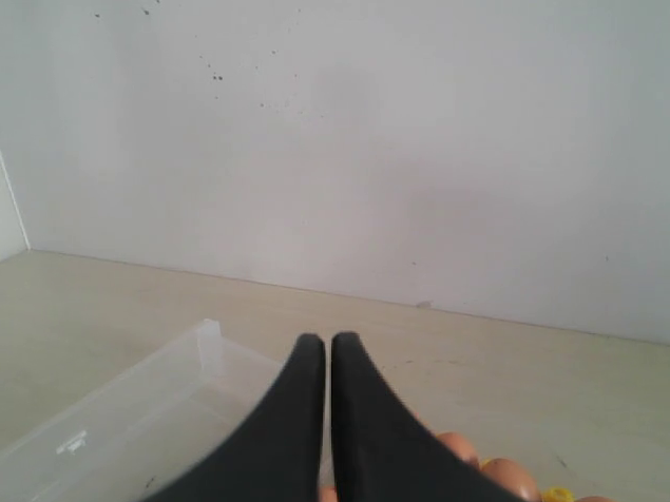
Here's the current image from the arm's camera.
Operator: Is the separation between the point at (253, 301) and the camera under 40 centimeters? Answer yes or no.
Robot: No
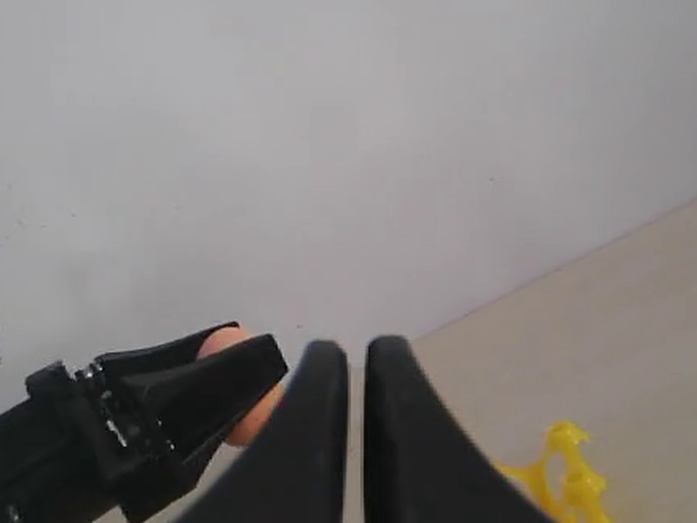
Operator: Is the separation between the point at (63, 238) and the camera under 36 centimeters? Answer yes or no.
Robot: No
